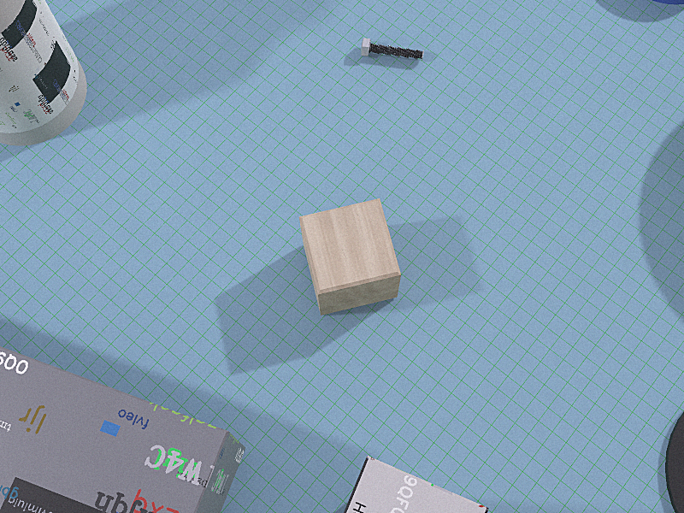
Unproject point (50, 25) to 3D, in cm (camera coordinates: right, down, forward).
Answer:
(-14.1, -11.2, 41.4)

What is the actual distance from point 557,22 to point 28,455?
35.3 cm

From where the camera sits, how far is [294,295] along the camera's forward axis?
0.432m

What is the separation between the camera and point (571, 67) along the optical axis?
47.2 centimetres

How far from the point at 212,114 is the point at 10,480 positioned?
215 millimetres

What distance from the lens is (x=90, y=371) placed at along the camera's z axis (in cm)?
42.0

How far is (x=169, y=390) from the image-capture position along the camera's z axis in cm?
41.7

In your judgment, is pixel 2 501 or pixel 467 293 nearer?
pixel 2 501

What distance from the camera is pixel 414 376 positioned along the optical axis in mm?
417

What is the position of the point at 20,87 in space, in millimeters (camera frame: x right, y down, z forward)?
(-155, -82, 414)

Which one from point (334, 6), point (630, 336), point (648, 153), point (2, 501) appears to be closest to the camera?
point (2, 501)

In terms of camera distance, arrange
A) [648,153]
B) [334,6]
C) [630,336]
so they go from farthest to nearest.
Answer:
[334,6] > [648,153] > [630,336]

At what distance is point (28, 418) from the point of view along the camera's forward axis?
0.353 metres

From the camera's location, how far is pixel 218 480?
1.198 feet

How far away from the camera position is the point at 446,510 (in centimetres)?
25.2

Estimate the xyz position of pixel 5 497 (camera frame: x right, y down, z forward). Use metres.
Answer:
(-0.134, 0.096, 0.343)

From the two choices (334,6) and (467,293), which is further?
(334,6)

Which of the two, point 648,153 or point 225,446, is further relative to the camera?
point 648,153

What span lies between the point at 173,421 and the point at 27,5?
0.649ft

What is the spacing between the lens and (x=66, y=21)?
0.486 meters

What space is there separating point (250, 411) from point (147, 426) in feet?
0.234

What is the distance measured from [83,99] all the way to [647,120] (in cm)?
30.5
